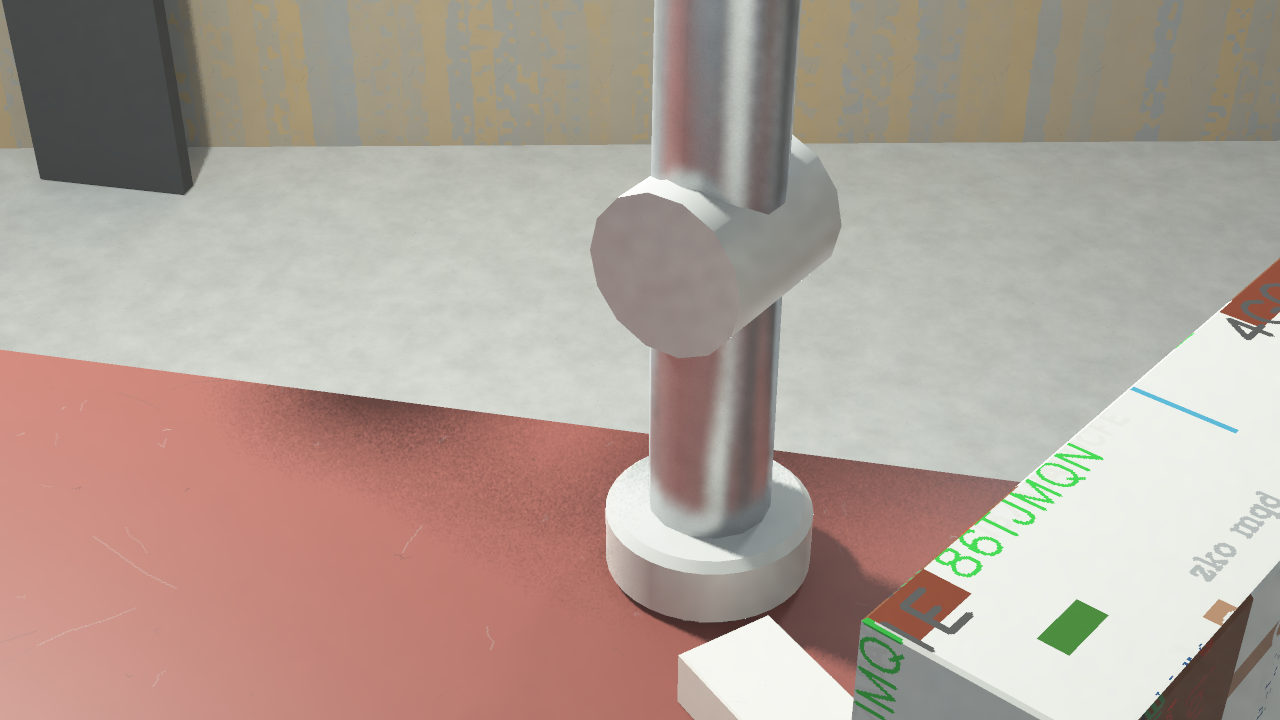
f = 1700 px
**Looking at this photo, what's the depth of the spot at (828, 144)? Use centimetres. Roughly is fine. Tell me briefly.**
About 326 centimeters from the camera.

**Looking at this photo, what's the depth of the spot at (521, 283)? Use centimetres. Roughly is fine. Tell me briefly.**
About 282 centimeters from the camera.

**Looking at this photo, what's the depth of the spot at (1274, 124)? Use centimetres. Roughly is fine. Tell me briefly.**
About 326 centimeters from the camera.

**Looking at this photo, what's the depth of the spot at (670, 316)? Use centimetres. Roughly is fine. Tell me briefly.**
About 67 centimeters from the camera.

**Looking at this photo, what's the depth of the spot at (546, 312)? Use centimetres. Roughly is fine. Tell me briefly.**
About 275 centimeters from the camera.

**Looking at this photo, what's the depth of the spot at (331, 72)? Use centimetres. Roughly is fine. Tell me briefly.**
About 317 centimeters from the camera.

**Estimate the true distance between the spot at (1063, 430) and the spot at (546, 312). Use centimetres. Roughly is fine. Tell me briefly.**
It's about 83 centimeters.

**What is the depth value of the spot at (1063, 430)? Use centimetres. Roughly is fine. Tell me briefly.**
About 248 centimeters.

